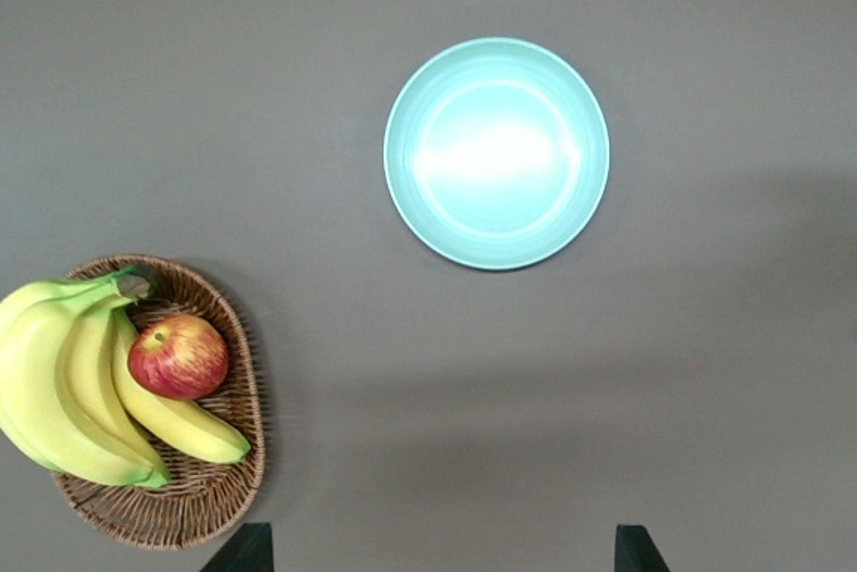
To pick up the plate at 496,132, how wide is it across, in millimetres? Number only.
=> 196
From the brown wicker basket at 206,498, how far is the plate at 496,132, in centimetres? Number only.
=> 44
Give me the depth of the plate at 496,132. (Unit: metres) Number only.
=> 0.52
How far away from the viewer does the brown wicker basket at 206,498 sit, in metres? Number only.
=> 0.55
